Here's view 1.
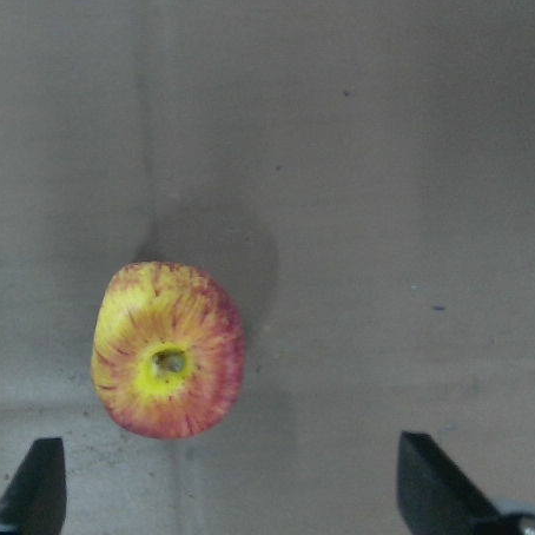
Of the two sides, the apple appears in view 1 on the left.
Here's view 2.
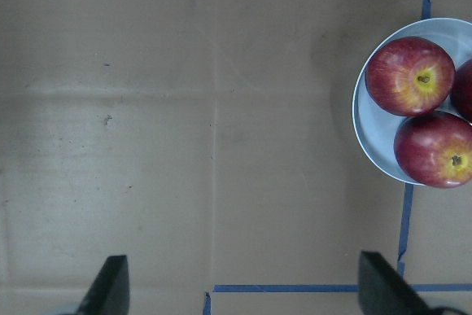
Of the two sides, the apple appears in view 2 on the right.
